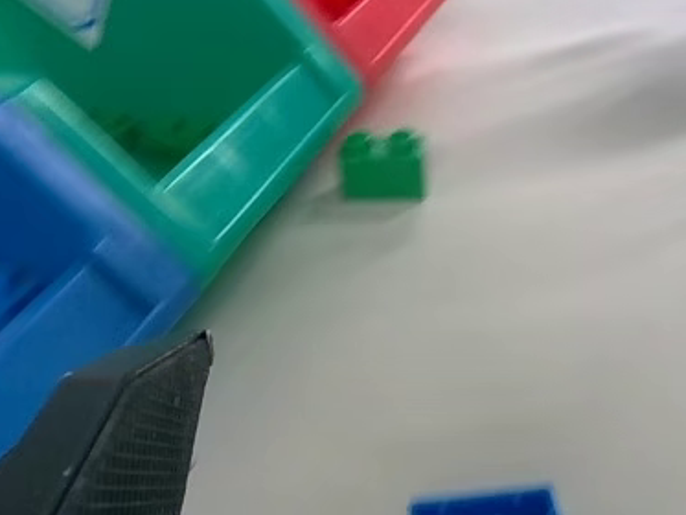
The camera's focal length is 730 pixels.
Q1. Estimate the camera's range to point (605, 258).
A1. 22.6 centimetres, roughly.

Q2. Kindly provide the distance between point (26, 350) and point (497, 54).
A2. About 27.5 centimetres.

Q3. Which of point (26, 350) and point (317, 124) is the camera farther from?
A3. Point (317, 124) is the farther one.

Q4. From the camera, how far is point (50, 412)?
A4. About 7.2 centimetres.

Q5. Looking at this photo, what's the depth of point (46, 322)?
A5. 17.2 centimetres, roughly.

Q6. Which has the larger distance to the camera, point (497, 54) or point (85, 225)?
A6. Point (497, 54), by depth.

Q7. Measure point (50, 412) to point (85, 225), straight line.
A7. About 12.2 centimetres apart.

